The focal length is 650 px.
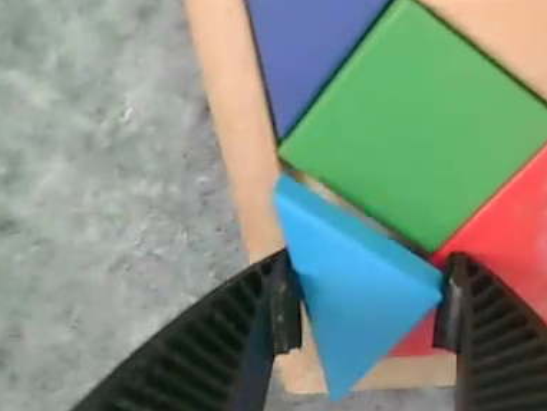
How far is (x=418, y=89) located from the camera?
0.346 ft

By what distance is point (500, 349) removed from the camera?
98 millimetres

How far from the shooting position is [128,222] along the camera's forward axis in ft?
0.461

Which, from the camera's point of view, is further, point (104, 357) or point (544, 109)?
point (104, 357)

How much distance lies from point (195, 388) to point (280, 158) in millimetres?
43

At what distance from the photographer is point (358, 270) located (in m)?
0.112

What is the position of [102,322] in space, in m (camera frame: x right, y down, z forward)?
(-0.038, 0.026, 0.156)

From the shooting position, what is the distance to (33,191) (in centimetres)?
14.0

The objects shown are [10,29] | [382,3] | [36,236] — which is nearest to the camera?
[382,3]

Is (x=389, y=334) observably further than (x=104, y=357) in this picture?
No

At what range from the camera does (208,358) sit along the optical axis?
0.098 m

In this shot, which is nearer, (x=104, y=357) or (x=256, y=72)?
(x=256, y=72)

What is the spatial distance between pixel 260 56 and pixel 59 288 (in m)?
0.075

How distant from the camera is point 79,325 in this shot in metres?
0.157

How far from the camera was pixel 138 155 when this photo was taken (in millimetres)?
132

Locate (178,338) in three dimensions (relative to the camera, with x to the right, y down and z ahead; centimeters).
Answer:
(-1.4, 2.0, 10.1)

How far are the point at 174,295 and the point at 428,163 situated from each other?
6.7cm

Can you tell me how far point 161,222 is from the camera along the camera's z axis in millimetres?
139

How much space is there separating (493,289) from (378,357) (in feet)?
0.089

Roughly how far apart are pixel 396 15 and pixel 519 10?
0.019 m

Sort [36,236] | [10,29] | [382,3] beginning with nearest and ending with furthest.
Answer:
[382,3] < [10,29] < [36,236]

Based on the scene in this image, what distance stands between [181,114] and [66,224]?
3.7 centimetres

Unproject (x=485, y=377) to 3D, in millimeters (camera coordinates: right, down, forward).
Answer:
(30, 25, 92)
